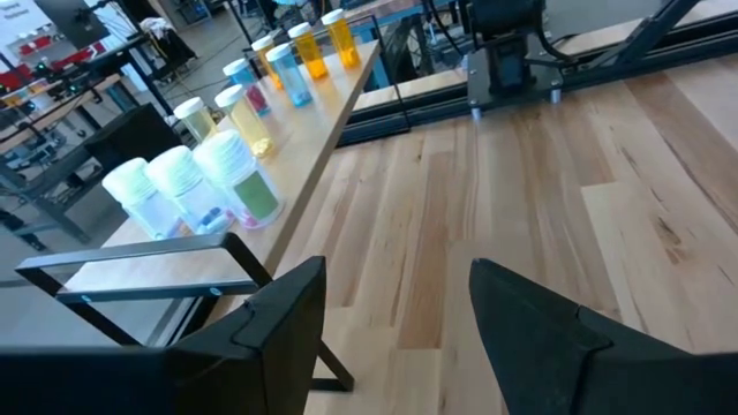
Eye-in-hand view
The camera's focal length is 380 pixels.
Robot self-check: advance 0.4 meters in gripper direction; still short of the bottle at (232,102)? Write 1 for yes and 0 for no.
0
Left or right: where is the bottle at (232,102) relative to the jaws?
Left
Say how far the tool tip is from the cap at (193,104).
30.2 centimeters
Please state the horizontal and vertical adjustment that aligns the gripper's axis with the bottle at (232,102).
12.8 centimeters to the left; 3.4 centimeters up
